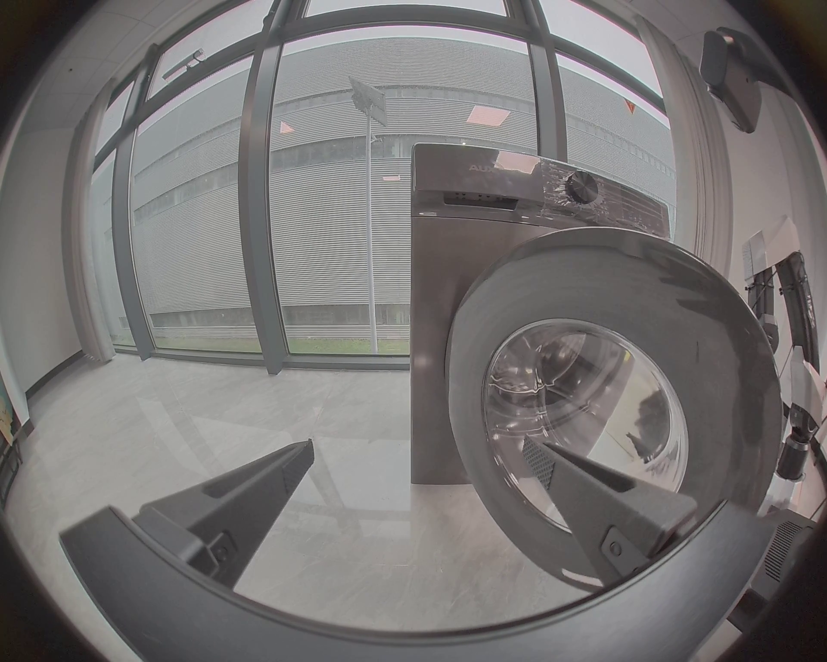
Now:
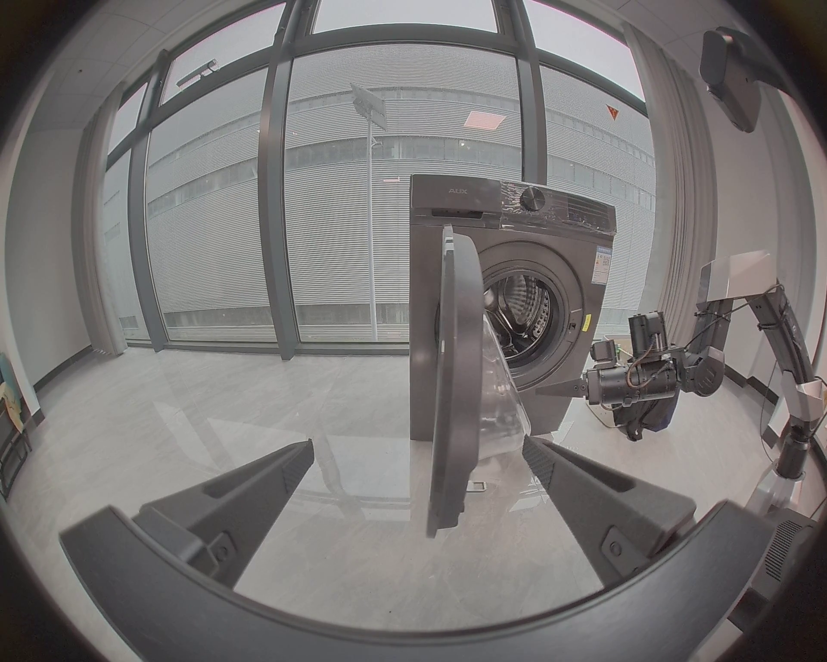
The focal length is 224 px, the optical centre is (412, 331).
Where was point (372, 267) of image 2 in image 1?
[371, 269]
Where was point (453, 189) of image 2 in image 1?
[475, 166]
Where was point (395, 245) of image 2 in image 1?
[395, 246]
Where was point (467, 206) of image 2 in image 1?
[496, 190]
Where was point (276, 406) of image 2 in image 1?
[259, 433]
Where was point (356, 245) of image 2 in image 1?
[349, 245]
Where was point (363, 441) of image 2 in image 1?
[356, 482]
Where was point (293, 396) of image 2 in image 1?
[278, 421]
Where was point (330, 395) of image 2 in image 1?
[319, 420]
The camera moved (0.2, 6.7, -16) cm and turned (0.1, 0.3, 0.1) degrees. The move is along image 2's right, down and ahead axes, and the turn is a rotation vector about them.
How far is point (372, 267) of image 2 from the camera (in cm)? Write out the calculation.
Same point in image 1: (371, 269)
Lens distortion: small
Without the rotation = (371, 269) rotated by (-0.1, -0.3, -0.1) degrees = (370, 269)
Disparity in x = 370 - 372 = -2 px, too small to triangulate
Estimated depth ≈ 124.7 cm
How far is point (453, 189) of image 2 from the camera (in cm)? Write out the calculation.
Same point in image 1: (475, 166)
Lens distortion: too large to triangulate
Estimated depth ≈ 45.2 cm
